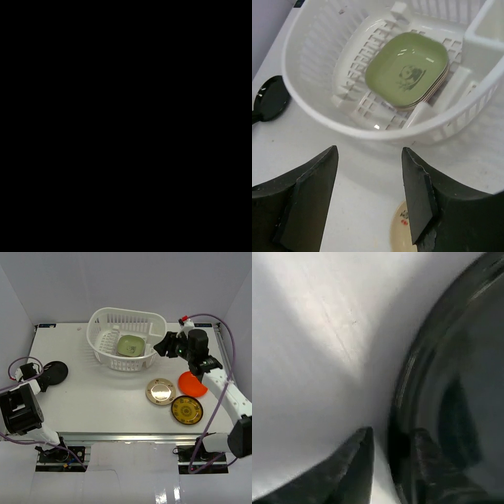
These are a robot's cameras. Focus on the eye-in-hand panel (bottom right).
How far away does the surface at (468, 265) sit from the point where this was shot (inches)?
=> 5.7 in
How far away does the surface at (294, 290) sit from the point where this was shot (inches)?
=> 4.9 in
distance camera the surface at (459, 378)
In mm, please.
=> 151 mm
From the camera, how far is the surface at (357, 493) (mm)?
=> 124 mm
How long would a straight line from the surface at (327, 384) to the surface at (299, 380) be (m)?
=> 0.010 m
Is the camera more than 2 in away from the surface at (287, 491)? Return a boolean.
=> True
